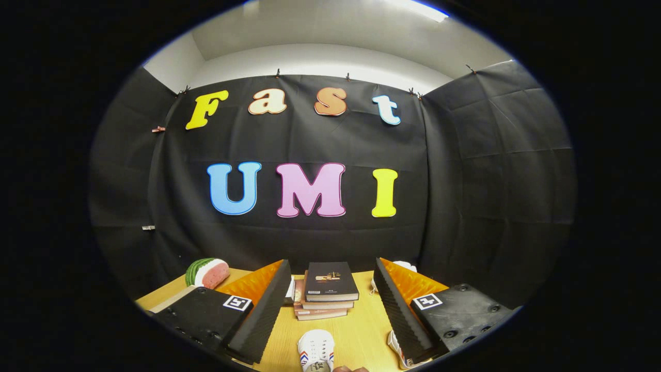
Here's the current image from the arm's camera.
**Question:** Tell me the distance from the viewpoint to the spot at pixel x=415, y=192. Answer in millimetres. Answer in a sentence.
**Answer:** That's 1014 mm.

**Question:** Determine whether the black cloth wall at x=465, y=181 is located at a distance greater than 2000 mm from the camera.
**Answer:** No.

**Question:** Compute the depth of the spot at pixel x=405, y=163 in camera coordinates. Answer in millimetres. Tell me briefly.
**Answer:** About 1004 mm.

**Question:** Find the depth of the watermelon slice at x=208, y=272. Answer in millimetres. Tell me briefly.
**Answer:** Estimated at 462 mm.

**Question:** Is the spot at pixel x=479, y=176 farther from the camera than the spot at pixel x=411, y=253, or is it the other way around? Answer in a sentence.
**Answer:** The spot at pixel x=411, y=253 is further.

